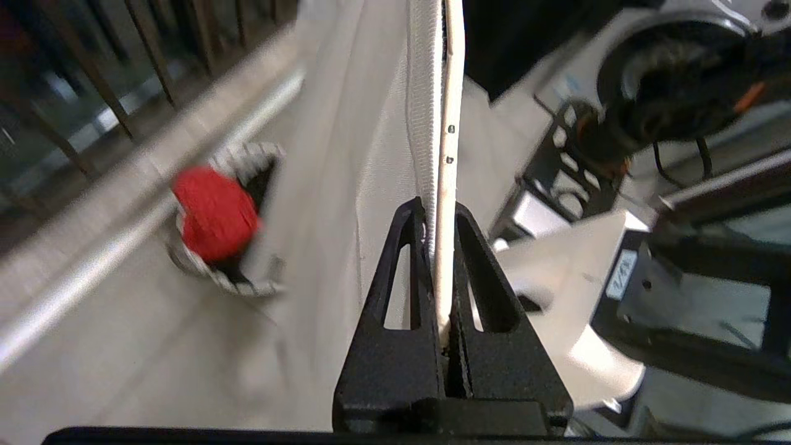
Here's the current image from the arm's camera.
**I'm curious how wide the red cloth is. Report lengths in mm. Roughly is fine.**
153 mm.

**From this vantage point, how far off is the red cloth? Report lengths in mm. Roughly is fine.**
915 mm.

